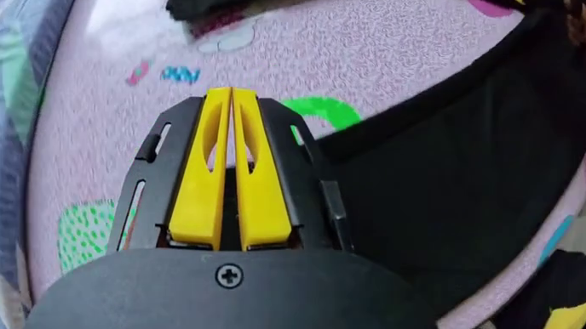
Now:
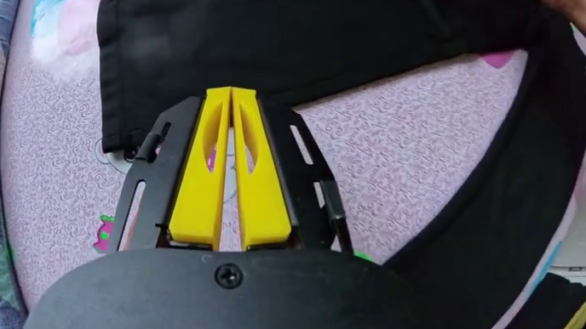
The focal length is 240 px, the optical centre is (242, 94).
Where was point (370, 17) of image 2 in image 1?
out of view
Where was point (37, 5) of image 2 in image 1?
out of view
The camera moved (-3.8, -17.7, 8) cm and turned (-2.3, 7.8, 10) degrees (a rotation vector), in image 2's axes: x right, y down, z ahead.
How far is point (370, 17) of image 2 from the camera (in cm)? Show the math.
Match in image 1: out of view, so can't triangulate
Estimated depth ~ 27.8 cm
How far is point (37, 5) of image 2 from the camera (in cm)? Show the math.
Match in image 1: out of view, so can't triangulate
Estimated depth ~ 36.3 cm
